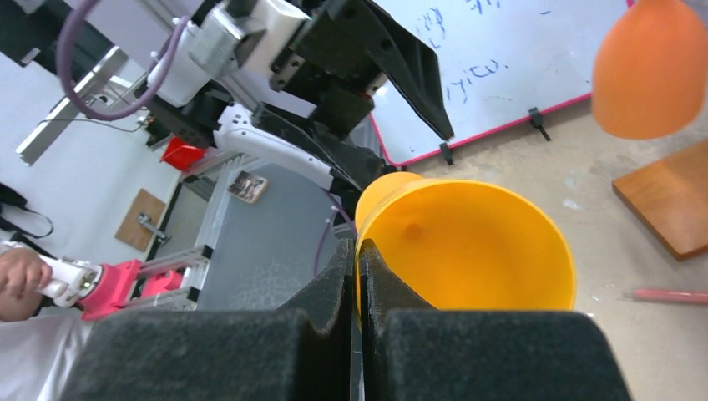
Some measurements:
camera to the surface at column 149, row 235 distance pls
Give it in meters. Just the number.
2.786
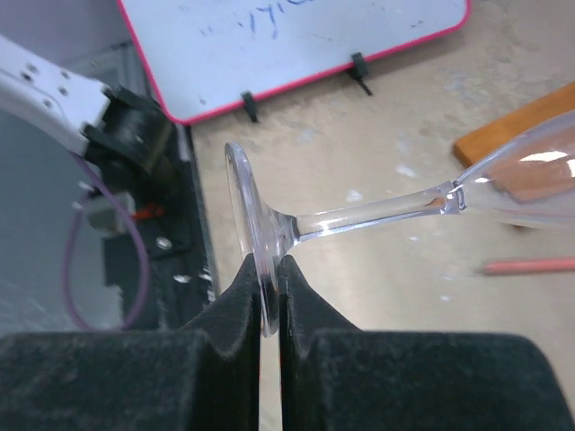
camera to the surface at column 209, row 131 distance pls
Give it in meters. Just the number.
0.542
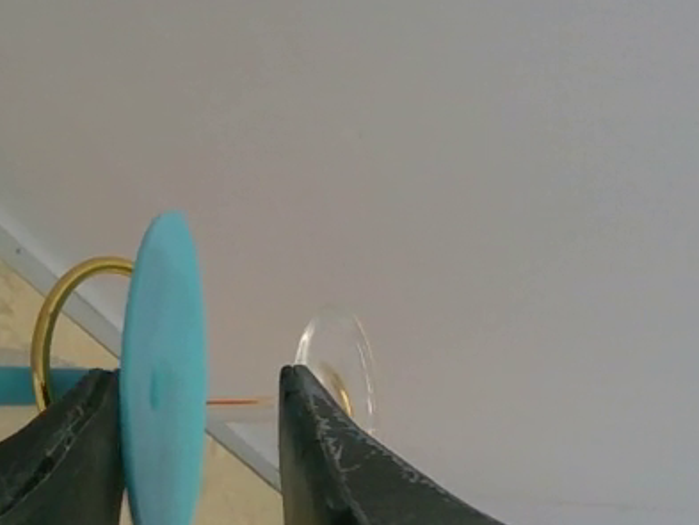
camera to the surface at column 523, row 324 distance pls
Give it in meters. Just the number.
0.584
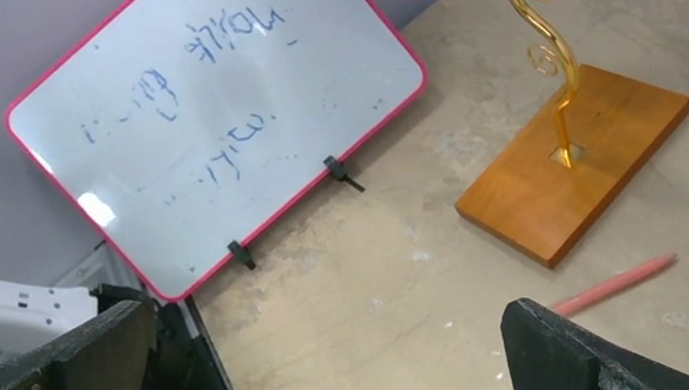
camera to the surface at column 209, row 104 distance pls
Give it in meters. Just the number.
0.706
